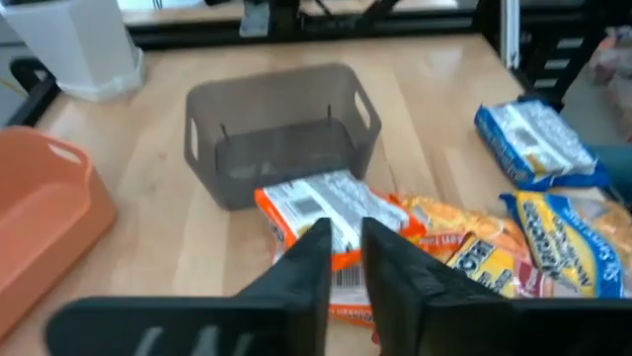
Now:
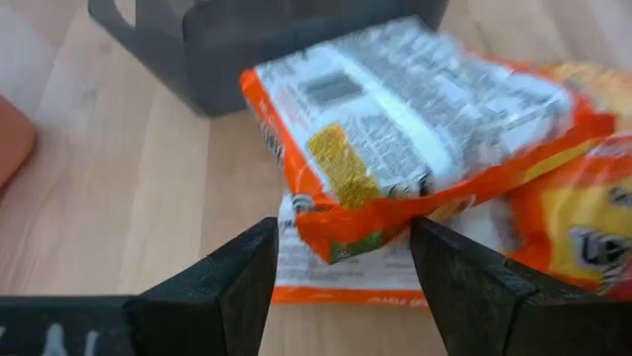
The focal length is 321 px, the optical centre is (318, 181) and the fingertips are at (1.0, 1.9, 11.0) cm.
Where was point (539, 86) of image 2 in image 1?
[396, 210]
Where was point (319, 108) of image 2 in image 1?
[302, 215]
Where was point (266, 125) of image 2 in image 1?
[272, 220]
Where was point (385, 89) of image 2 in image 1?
[332, 208]
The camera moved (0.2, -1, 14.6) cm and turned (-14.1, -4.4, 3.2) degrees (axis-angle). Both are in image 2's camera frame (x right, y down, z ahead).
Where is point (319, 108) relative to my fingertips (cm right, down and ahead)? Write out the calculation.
Match in image 1: (302, 215)
Lens distortion: small
Without the rotation = (302, 215) rotated by (14.1, 4.4, -3.2) degrees = (326, 136)
Disparity in y = 136 - 108 = 28 px
Pixels from centre = 136 - 181 = -45 px
Depth = (focal length * move down - pixels from centre * move ahead) / disparity = (321 * (-1) - (-45) * 14.6) / 28 = (-321 - (-657)) / 28 = 336 / 28 = 12.0 cm
Right of the camera = (x - centre x) * depth / focal length = (319 - 318) * 12.0 / 321 = 0.0 cm
Down from the camera = (y - centre y) * depth / focal length = (108 - 181) * 12.0 / 321 = -2.7 cm
From the fingertips = (right, down, depth) - fingertips = (0.0, -2.7, 12.0) - (1.0, 1.9, 11.0) = (-1.0, -4.6, 1.0) cm
Would closing now pinch that exact spot? no
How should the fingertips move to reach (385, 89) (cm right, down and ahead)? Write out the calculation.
Match in image 1: (332, 208)
Lens distortion: small
Without the rotation = (332, 208) rotated by (14.1, 4.4, -3.2) degrees = (356, 127)
Disparity in y = 127 - 89 = 38 px
Pixels from centre = 127 - 181 = -54 px
Depth = (focal length * move down - pixels from centre * move ahead) / disparity = (321 * (-1) - (-54) * 14.6) / 38 = (-321 - (-788.4)) / 38 = 467.4 / 38 = 12.3 cm
Right of the camera = (x - centre x) * depth / focal length = (385 - 318) * 12.3 / 321 = 2.6 cm
Down from the camera = (y - centre y) * depth / focal length = (89 - 181) * 12.3 / 321 = -3.5 cm
From the fingertips = (right, down, depth) - fingertips = (2.6, -3.5, 12.3) - (1.0, 1.9, 11.0) = (1.6, -5.4, 1.3) cm
Would closing now pinch that exact spot? no
